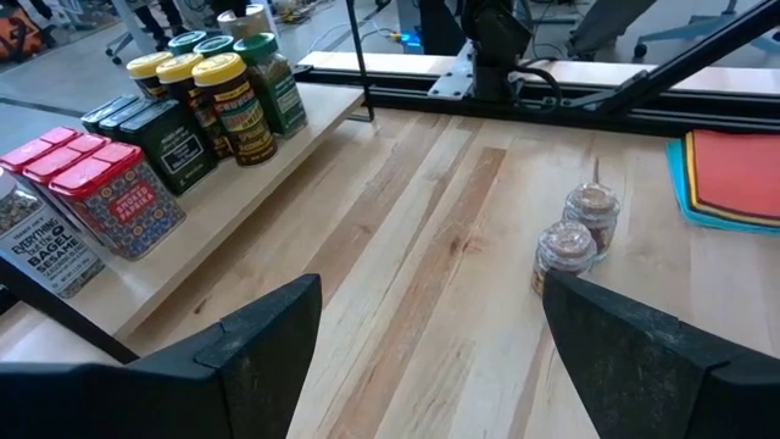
### Right or left: which way to slide the gripper toward the yellow-lidded jar at (141, 67)?
left

### Check whether the green-lidded spice jar at (269, 71) lies right of the TCP.
no

### In its own camera frame, must the tool tip rise or drop to point straight at the yellow-lidded jar at (141, 67)?
up

### wrist cam: the green-lidded spice jar at (269, 71) above or below the jaws' center line, how far
Answer in cm. Roughly is fine.
up 6 centimeters

### Work out how far the yellow-lidded jar at (141, 67) is from the camera's viewpoint. Answer in cm. Roughly is fine.
41 centimeters

